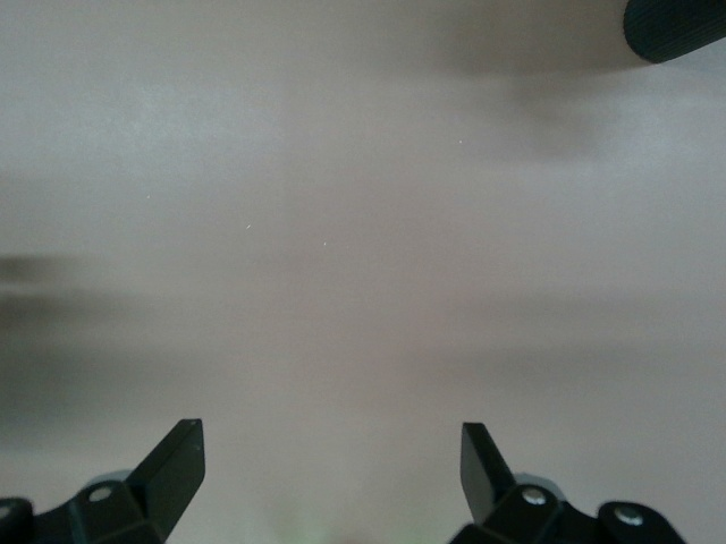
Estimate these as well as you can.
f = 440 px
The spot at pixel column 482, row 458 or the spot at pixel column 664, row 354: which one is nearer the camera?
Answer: The spot at pixel column 482, row 458 is closer to the camera.
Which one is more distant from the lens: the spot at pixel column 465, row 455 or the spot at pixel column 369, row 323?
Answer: Looks like the spot at pixel column 369, row 323.
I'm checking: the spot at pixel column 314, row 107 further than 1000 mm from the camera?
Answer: no
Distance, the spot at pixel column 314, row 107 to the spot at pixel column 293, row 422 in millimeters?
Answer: ~417 mm
